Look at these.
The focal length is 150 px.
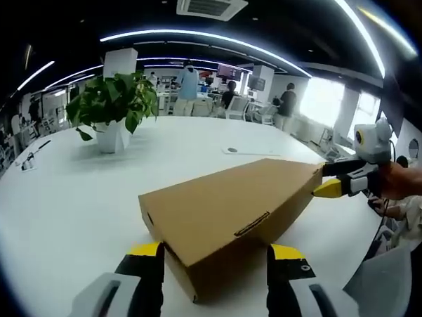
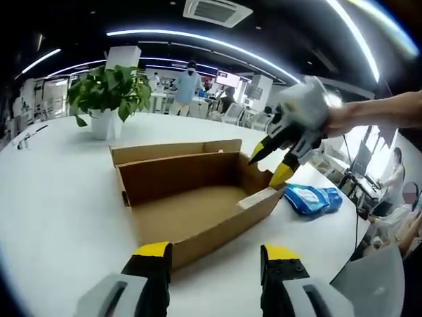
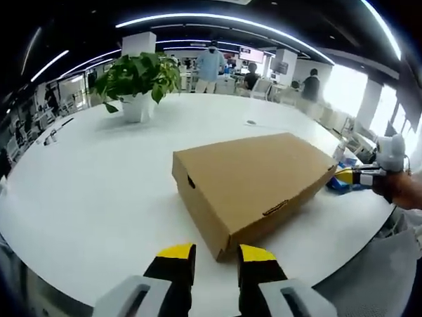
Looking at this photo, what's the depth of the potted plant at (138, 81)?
0.42 m
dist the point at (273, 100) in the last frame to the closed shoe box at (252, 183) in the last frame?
3.51 m
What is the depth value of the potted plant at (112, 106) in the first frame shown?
0.36 m
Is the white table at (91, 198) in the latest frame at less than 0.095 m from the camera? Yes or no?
no
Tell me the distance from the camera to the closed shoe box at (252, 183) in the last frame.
0.17 m
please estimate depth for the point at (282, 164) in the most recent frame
0.21 m
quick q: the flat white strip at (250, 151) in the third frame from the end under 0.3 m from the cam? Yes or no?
no
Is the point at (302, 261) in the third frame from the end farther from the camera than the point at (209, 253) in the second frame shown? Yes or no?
no
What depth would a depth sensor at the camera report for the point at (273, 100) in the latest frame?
3.07 m
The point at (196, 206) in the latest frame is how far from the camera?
0.18 m
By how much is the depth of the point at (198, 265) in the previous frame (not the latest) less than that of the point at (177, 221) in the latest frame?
0.05 m
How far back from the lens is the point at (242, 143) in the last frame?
0.25 m
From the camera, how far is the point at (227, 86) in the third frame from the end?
2.65 m
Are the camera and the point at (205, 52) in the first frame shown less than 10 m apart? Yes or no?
yes
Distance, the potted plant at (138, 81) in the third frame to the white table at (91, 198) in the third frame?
0.39 m
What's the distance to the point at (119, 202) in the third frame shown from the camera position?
0.24 m
